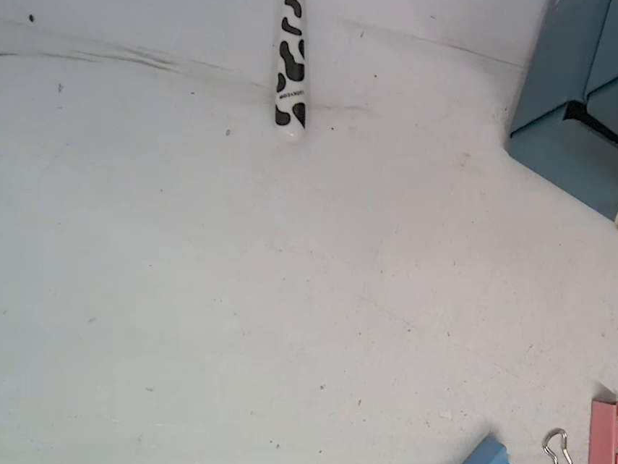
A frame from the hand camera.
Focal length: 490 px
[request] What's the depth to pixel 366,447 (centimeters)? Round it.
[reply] Around 28 centimeters
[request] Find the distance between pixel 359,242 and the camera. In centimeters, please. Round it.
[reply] Around 29 centimeters
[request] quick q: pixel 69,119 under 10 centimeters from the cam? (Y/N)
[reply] N
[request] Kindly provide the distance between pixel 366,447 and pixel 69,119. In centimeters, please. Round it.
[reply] Around 22 centimeters
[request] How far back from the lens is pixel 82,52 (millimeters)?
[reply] Around 275 millimeters
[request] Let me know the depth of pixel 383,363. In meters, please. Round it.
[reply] Around 0.29 meters
